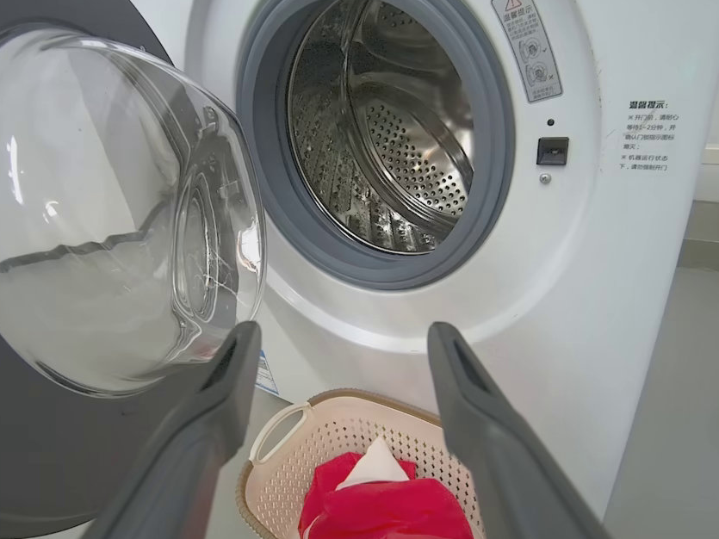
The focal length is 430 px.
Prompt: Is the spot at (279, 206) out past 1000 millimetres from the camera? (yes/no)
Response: no

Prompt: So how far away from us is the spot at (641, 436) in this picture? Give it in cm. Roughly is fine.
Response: roughly 62 centimetres

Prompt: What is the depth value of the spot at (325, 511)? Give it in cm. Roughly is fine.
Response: roughly 48 centimetres

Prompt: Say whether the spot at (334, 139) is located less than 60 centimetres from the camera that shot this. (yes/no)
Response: no

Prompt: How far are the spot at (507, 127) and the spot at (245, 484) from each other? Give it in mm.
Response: roughly 458 millimetres

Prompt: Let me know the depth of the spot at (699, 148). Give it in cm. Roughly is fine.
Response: roughly 28 centimetres

